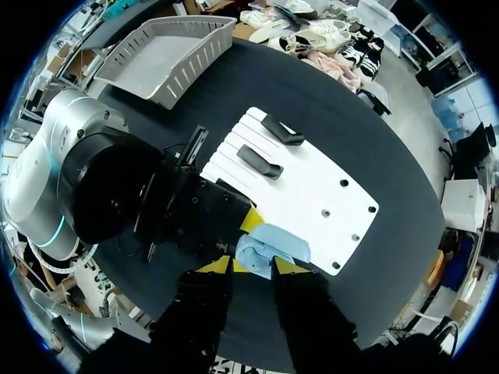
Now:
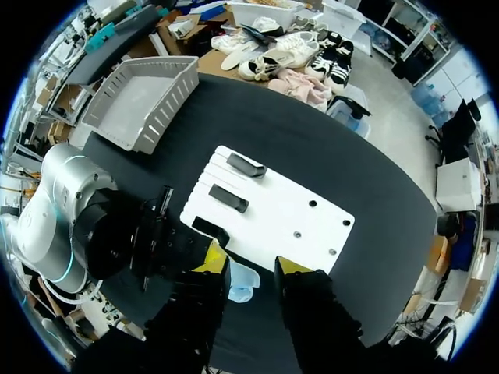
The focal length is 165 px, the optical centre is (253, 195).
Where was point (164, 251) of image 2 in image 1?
[184, 211]
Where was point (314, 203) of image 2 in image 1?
[346, 183]
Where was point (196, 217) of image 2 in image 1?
[219, 179]
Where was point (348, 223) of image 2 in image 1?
[374, 210]
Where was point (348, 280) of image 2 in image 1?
[364, 271]
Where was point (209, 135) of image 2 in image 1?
[239, 97]
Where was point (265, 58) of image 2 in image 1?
[297, 37]
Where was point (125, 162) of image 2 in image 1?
[139, 116]
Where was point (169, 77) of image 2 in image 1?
[198, 37]
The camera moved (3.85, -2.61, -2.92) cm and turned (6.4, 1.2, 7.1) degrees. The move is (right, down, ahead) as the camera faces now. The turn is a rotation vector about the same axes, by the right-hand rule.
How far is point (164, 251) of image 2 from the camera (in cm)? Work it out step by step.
In image 1: (184, 211)
Lens distortion: too large to triangulate
Depth by eye ≈ 14.5 cm
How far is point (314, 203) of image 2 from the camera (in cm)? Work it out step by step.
In image 1: (346, 183)
Lens distortion: too large to triangulate
Depth by eye ≈ 27.2 cm
